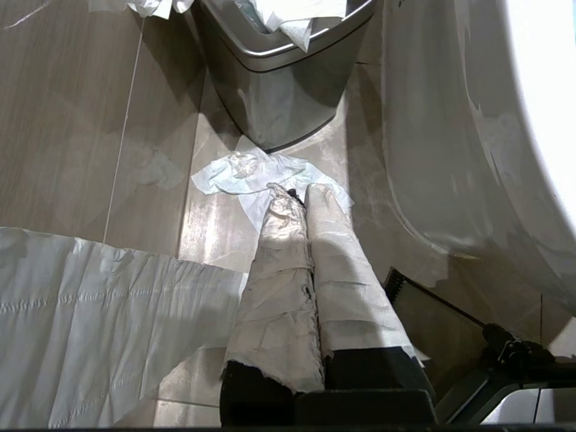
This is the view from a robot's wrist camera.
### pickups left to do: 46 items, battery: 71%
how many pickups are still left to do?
there are 46 items left to pick up.

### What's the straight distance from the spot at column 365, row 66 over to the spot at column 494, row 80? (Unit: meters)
0.466 m

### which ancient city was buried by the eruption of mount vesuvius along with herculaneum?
pompeii was buried along with herculaneum in 79 ad.

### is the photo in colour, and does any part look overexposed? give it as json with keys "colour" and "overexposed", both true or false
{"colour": true, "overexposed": true}

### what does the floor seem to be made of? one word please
tile

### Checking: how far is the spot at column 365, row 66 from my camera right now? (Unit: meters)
Approximately 0.724 m.

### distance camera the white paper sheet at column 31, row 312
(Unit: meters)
Roughly 0.120 m.

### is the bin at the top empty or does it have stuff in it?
the bin has white crumpled stuff sticking out of the top, so it isn't empty.

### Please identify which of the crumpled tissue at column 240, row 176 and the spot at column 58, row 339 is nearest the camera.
Looks like the spot at column 58, row 339.

